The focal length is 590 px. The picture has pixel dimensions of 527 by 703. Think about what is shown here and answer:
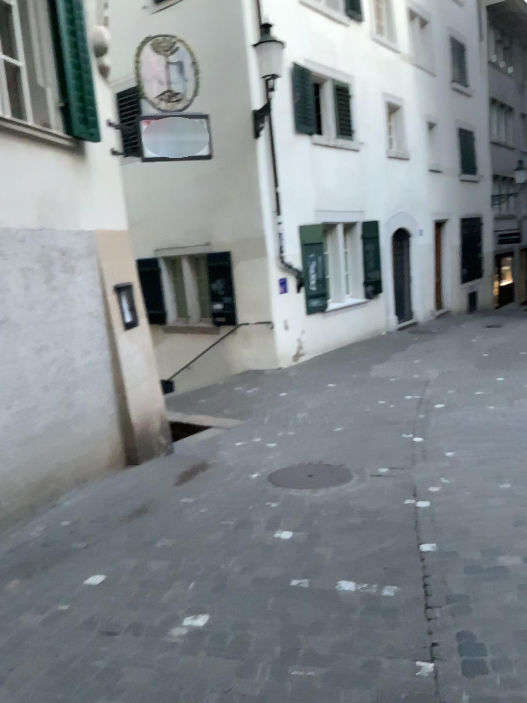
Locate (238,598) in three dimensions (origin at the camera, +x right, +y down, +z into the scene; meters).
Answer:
(-0.11, 1.22, 2.82)

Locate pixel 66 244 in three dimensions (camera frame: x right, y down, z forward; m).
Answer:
(-1.60, -0.81, 4.81)

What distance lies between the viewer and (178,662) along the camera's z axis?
232cm

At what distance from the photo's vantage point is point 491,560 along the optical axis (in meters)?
3.14

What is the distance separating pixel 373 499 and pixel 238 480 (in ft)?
3.76

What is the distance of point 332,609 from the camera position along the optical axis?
2.70 meters

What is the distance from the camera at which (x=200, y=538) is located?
361 centimetres

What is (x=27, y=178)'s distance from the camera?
168 inches

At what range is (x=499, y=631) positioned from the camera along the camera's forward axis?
2467mm

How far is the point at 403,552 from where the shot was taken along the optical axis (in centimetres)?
332

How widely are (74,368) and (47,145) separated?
5.75 ft

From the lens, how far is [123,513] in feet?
13.5

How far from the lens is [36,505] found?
165 inches

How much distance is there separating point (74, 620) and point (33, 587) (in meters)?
0.47

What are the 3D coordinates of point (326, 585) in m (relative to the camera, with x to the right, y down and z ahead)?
(0.32, 1.20, 2.95)

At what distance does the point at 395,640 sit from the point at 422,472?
2401 millimetres
